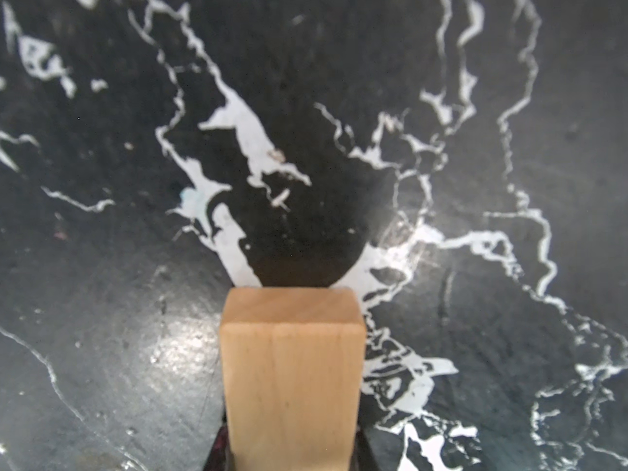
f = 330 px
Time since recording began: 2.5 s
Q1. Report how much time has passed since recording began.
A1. 2.5 seconds

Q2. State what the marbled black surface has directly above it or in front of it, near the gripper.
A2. A wooden block is in front of the black marbled surface, next to the gripper.

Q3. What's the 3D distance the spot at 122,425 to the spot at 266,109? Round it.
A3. It's about 8 cm.

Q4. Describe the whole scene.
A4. A plain, pale wooden block with smooth faces is seen at the bottom edge of the view, with dark parts of the gripper beside it. Behind it is a glossy black surface with irregular white veins like marble, and light reflects off it in a few spots.

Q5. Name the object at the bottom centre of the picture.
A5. It is a light-coloured wooden block.

